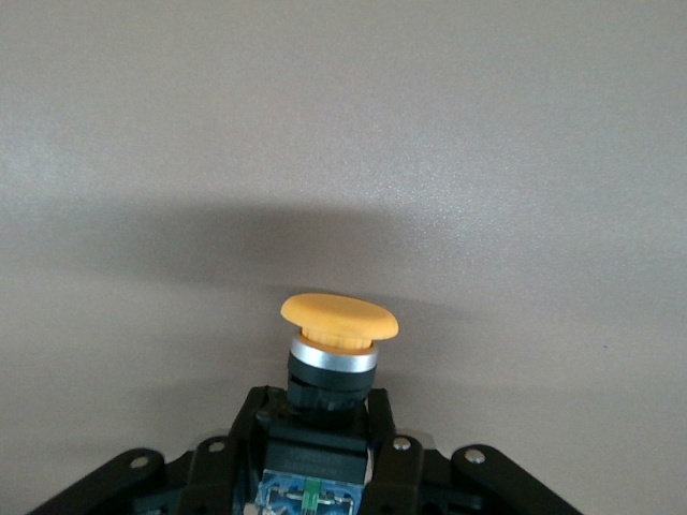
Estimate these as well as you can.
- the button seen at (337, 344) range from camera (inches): 5.1
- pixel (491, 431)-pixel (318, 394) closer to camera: pixel (318, 394)
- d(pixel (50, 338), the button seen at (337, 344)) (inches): 5.2
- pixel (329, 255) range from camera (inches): 6.8
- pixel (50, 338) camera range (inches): 7.0
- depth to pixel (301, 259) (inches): 6.8
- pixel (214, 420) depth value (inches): 7.1
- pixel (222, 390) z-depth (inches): 7.0
